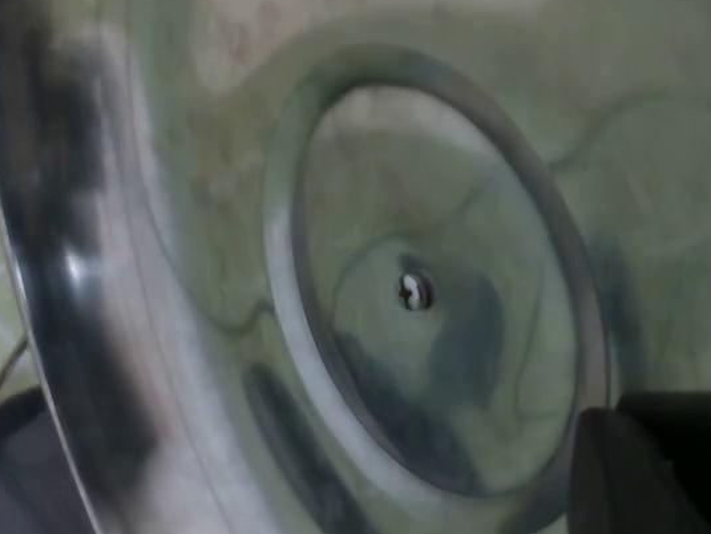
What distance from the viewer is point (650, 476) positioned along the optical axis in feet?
0.29

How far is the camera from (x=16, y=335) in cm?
35.0

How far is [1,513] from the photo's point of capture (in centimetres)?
31.7

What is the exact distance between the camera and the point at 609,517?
3.28 inches

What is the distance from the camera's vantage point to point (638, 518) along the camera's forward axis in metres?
0.08

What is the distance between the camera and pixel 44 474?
1.073 feet

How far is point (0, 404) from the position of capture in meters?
0.32
